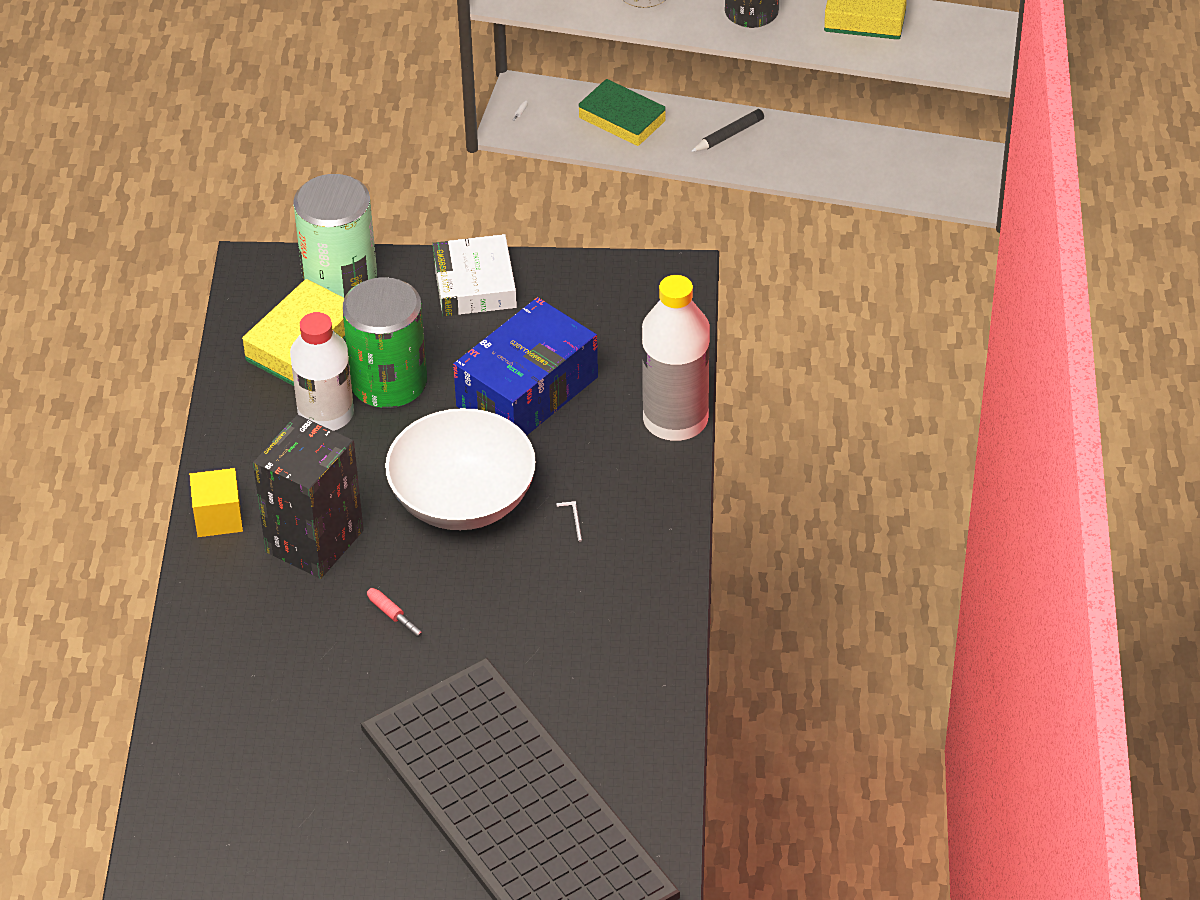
[request] Need depth of the bottle at pixel [675, 363] from the camera.
[reply] 292 centimetres
[request] Work out how far the bowl at pixel [460, 468] is from the camera's viewpoint.
[reply] 297 centimetres
[request] I want to know how far the point at [392, 735] is from the camera.
[reply] 275 centimetres
[request] Depth reading at the box at pixel [528, 366]?
[reply] 298 centimetres
[request] Please report the distance between the lens and the keyboard at pixel [511, 795].
[reply] 270 centimetres
[request] Of the point at [728, 549] and the point at [496, 370], is the latter farther from the camera?
[reply] No
[request] How much distance lies between the box at pixel [528, 366] and the point at [392, 735], point to point?
[reply] 42 centimetres
[request] How far back from the lens is the point at [390, 759]?
[reply] 273 centimetres
